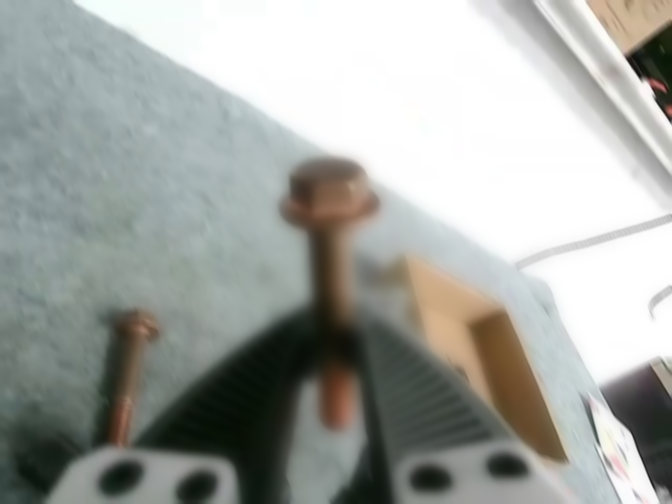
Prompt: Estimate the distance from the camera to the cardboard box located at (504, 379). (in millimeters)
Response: 462

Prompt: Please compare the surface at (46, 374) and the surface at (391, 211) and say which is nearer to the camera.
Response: surface at (46, 374)

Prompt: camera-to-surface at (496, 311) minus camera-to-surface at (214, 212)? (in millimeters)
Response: 139

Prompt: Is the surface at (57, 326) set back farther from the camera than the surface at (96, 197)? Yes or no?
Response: no

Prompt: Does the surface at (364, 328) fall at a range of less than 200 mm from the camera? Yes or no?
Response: yes

